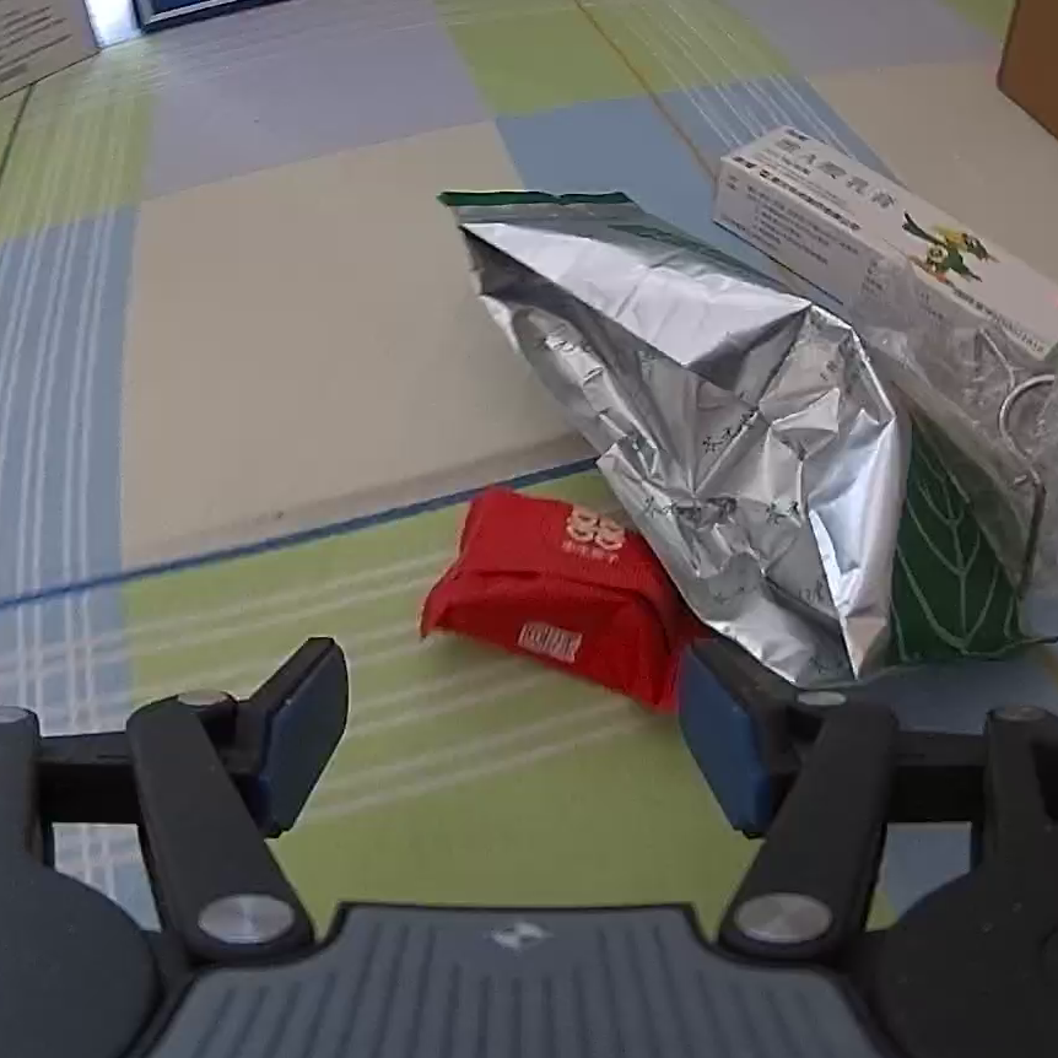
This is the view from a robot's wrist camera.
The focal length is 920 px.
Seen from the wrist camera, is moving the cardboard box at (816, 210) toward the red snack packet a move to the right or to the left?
left
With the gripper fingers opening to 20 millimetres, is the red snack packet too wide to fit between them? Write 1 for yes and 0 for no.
1
